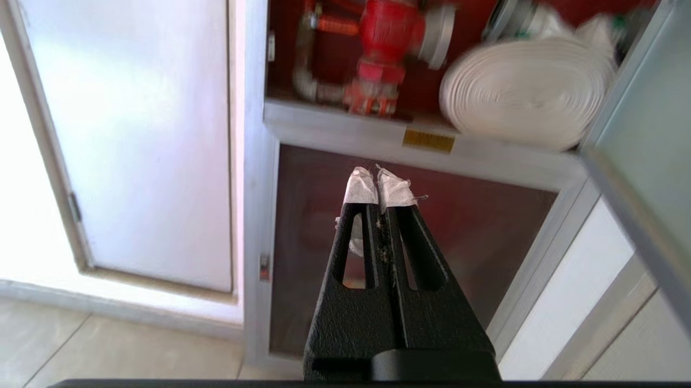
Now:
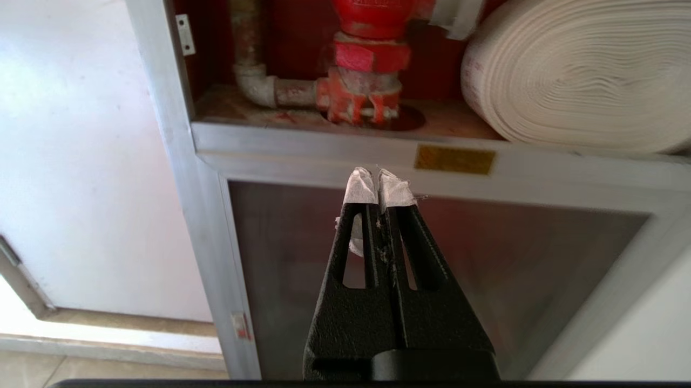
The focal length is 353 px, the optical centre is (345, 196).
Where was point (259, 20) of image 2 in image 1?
[313, 45]
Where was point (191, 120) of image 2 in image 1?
[264, 101]
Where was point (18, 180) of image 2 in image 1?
[103, 148]
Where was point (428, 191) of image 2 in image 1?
[410, 163]
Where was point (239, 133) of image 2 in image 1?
[294, 111]
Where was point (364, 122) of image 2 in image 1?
[373, 114]
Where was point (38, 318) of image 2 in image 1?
[79, 272]
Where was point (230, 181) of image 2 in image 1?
[281, 143]
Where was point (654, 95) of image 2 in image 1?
[552, 112]
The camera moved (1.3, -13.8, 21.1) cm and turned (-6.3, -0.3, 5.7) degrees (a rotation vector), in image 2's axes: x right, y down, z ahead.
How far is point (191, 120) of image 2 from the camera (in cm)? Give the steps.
Same point in image 1: (264, 101)
Lens distortion: small
Corrected for the turn = (264, 101) rotated by (6.3, 0.3, -5.7) degrees = (252, 67)
Shift in x = 252 - 191 = 61 px
Pixels from centre = 252 - 345 = -93 px
Depth = (focal length × move right - pixels from centre × move ahead) / shift = (353 × 1.3 - (-93) × 21.1) / 61 = (458.9 - (-1962.3)) / 61 = 2421.2 / 61 = 39.7 cm
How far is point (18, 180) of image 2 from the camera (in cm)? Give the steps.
Same point in image 1: (103, 148)
Lens distortion: small
Corrected for the turn = (103, 148) rotated by (6.3, 0.3, -5.7) degrees = (96, 133)
Shift in x = 96 - 18 = 78 px
Pixels from centre = 96 - 345 = -249 px
Depth = (focal length × move right - pixels from centre × move ahead) / shift = (353 × 1.3 - (-249) × 21.1) / 78 = (458.9 - (-5253.9)) / 78 = 5712.8 / 78 = 73.2 cm
